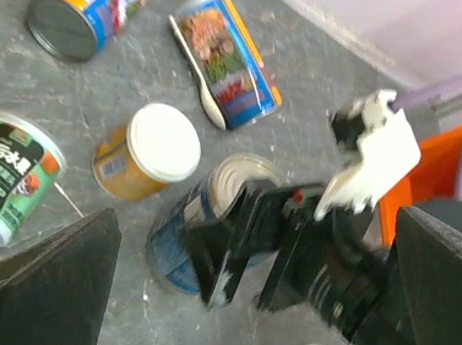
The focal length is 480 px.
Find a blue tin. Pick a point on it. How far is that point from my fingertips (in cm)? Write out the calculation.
Where the fingertips would meet: pixel (254, 218), depth ≈ 14.9 cm
Blue tin: pixel (212, 28), depth ≈ 50.6 cm
Forward = object depth - fingertip depth = 50.6 - 14.9 = 35.7 cm
Right of the fingertips ≈ -5.0 cm
Down from the fingertips ≈ -15.5 cm
Distance = √(forward² + right² + down²) = √(35.7² + (-5.0)² + (-15.5)²) = 39.2 cm
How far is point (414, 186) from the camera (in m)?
0.782
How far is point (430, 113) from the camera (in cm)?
98.6
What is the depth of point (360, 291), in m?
0.278
